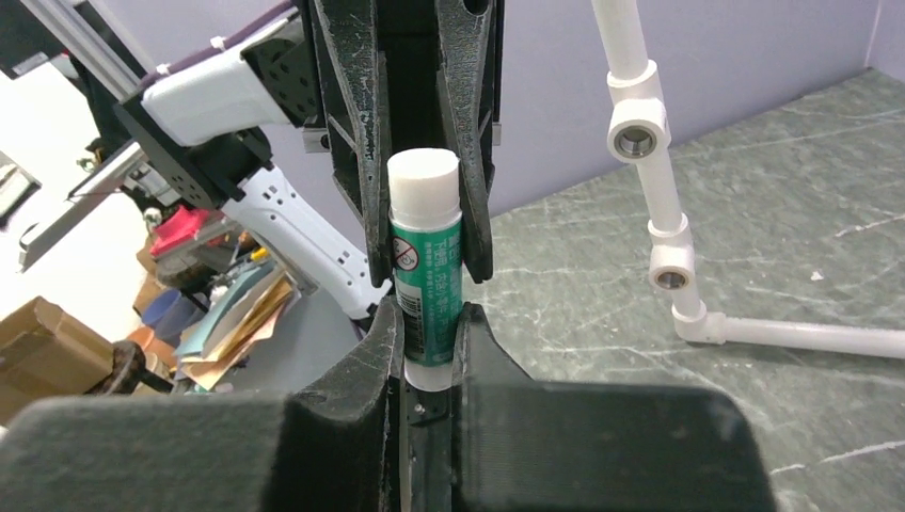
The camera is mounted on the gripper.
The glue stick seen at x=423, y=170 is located 6 cm from the end effector's fingertips.
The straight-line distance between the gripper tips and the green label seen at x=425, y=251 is 4 cm.
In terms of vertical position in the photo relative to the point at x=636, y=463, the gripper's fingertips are further up.
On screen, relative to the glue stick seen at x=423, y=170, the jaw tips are lower.
